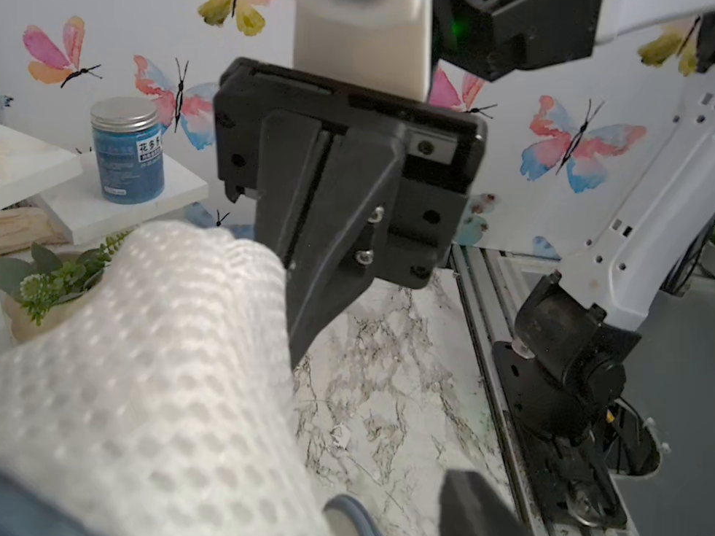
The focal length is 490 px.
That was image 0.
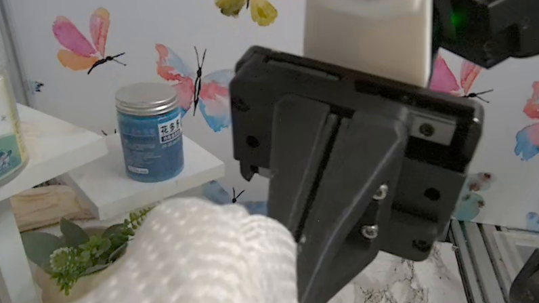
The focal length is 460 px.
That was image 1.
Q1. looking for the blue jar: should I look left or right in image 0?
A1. left

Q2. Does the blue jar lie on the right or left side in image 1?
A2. left

